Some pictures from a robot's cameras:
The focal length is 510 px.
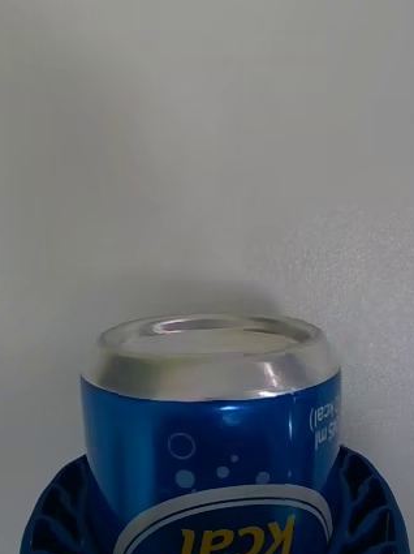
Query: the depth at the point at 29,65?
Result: 14.8 centimetres.
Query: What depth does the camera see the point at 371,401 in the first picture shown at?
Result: 13.6 centimetres.
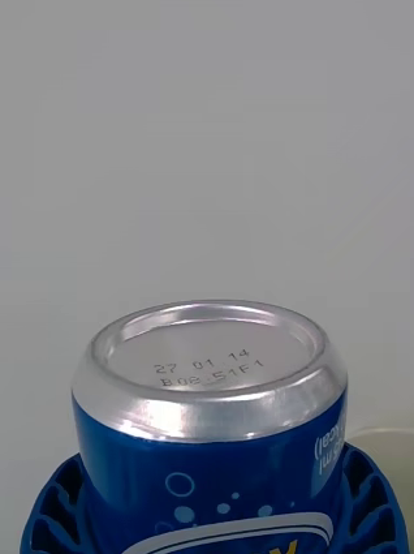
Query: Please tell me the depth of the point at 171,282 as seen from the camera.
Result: 38.5 centimetres.
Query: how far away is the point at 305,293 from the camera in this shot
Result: 45.1 centimetres.
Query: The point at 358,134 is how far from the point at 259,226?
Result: 12.3 centimetres.
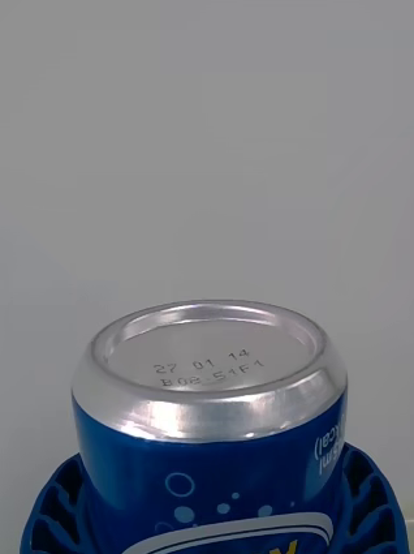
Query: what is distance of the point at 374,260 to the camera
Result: 33.9 centimetres.
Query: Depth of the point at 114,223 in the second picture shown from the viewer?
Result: 35.9 centimetres.
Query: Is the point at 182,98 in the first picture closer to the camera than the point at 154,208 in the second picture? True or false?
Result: True.
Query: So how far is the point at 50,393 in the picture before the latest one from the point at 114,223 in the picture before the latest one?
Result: 12.9 centimetres.
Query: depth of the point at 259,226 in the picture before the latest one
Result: 41.2 centimetres.
